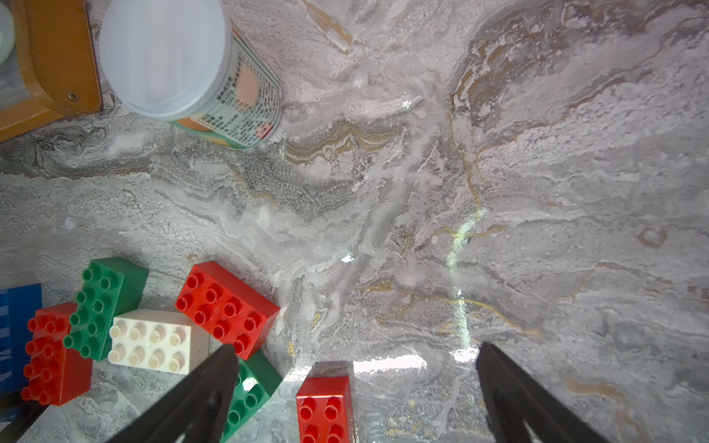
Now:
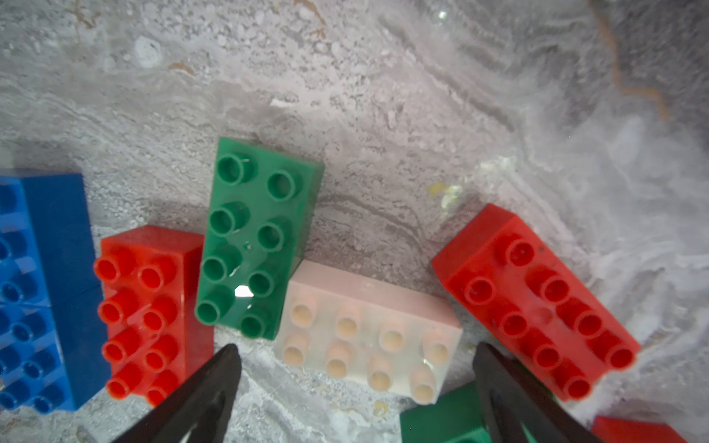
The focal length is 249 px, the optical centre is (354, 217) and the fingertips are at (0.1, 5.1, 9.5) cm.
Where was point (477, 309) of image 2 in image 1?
[185, 313]
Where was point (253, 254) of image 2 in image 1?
[93, 309]
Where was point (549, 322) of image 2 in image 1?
[220, 313]
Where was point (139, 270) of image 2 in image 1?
[46, 324]
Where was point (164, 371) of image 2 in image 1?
[49, 380]
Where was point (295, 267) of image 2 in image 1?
[121, 312]
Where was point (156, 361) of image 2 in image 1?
[46, 374]
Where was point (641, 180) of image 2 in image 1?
[276, 233]
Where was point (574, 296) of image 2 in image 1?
[233, 296]
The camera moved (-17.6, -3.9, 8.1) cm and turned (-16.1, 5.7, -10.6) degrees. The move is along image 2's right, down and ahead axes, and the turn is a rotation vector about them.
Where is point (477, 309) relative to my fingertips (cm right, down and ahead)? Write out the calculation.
Same point in image 1: (185, 313)
Lens distortion: small
With the camera's turn undone = (185, 313) rotated by (16.1, -5.7, 10.6) degrees = (147, 208)
Shift in x = 147 − 477 = -330 px
Pixels from centre = 147 − 354 = -207 px
Depth = (focal length × move right − pixels from centre × move ahead) ÷ shift = (249 × (-17.6) − (-207) × 8.1) ÷ (-330) = (-4382.4 − (-1676.7)) ÷ (-330) = -2705.7 ÷ (-330) = 8.2 cm
Right of the camera ≈ 4.0 cm
Down from the camera ≈ 2.8 cm
Offset = (right, down, depth) − fingertips = (4.0, 2.8, 8.2) − (0.1, 5.1, 9.5) = (3.9, -2.3, -1.3) cm
Between the fingers? no
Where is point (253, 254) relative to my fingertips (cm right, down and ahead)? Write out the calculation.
Same point in image 1: (93, 309)
Lens distortion: small
With the camera's turn undone = (93, 309) rotated by (16.1, -5.7, 10.6) degrees = (39, 187)
Shift in x = 39 − 253 = -214 px
Pixels from centre = 39 − 354 = -315 px
Depth = (focal length × move right − pixels from centre × move ahead) ÷ shift = (249 × (-17.6) − (-315) × 8.1) ÷ (-214) = (-4382.4 − (-2551.5)) ÷ (-214) = -1830.9 ÷ (-214) = 8.6 cm
Right of the camera = (x − centre x) × depth ÷ focal length = (253 − 354) × 8.6 ÷ 249 = -3.5 cm
Down from the camera = (y − centre y) × depth ÷ focal length = (254 − 217) × 8.6 ÷ 249 = 1.3 cm
Offset = (right, down, depth) − fingertips = (-3.5, 1.3, 8.6) − (0.1, 5.1, 9.5) = (-3.6, -3.8, -0.9) cm
Between the fingers? no
